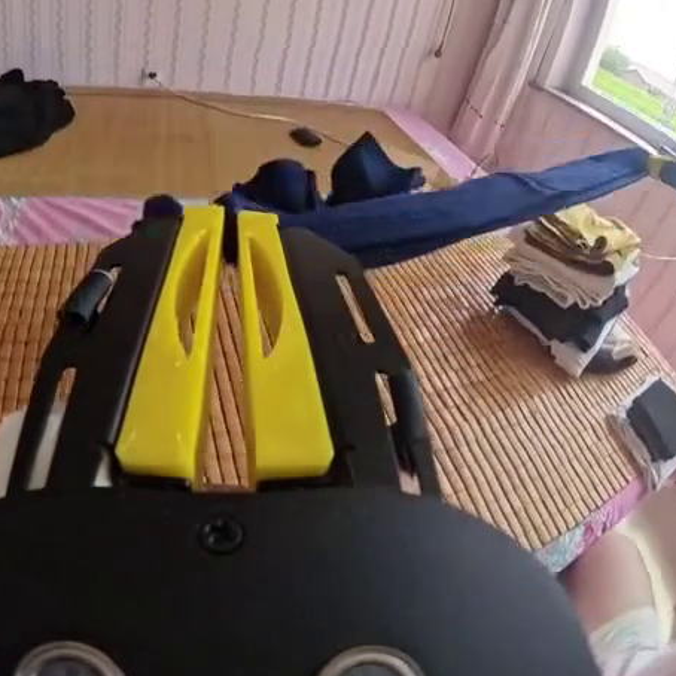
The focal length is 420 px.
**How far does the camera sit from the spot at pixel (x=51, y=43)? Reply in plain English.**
From the lens, the spot at pixel (x=51, y=43) is about 124 centimeters away.

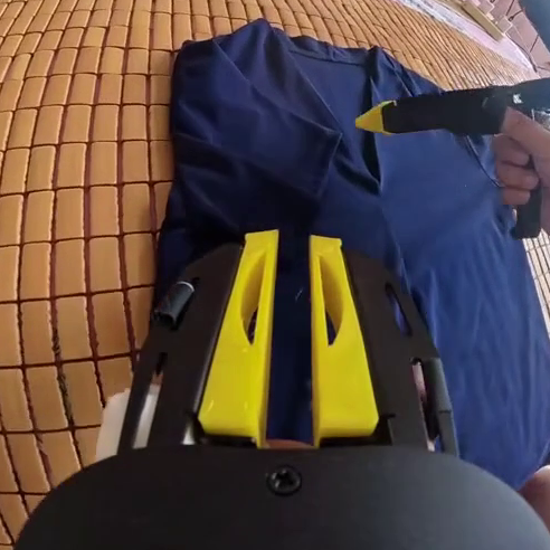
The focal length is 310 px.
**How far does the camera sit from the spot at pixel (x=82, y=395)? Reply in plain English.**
From the lens, the spot at pixel (x=82, y=395) is about 19 centimeters away.

